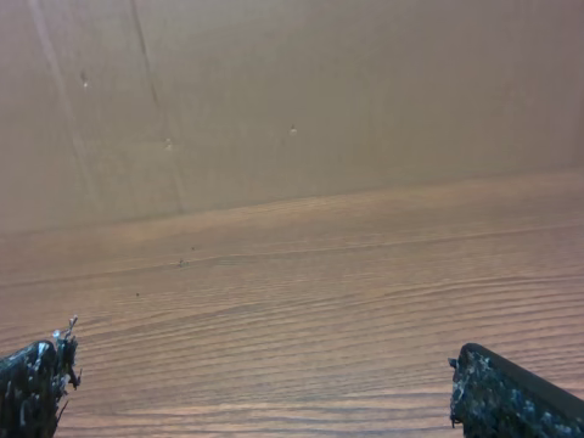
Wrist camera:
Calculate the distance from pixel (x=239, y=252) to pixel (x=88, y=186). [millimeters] 299 millimeters
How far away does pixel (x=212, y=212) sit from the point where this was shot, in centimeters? 62.8 centimeters
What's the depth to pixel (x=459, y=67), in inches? 22.1 inches
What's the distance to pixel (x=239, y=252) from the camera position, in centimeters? 50.7 centimeters
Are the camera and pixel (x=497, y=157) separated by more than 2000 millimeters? nope
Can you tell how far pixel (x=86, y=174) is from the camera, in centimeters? 60.8 centimeters
